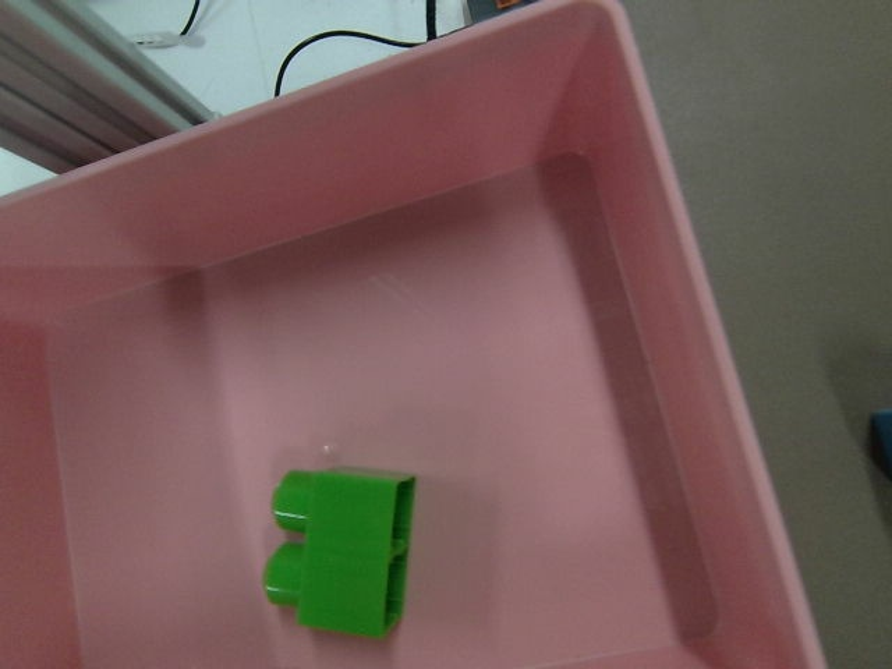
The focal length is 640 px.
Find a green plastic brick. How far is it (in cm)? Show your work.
Pixel: (342, 577)
Endpoints: (330, 629), (346, 470)
Size in pixels = √((346 - 330)² + (629 - 470)²) = 160 px
Real size ≈ 6.4 cm
Depth = focal length · real size / size in pixels = 640 · 6.4 / 160 = 25.6 cm
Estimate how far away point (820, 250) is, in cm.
27.7
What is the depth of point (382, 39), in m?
0.45
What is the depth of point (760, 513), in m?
0.18
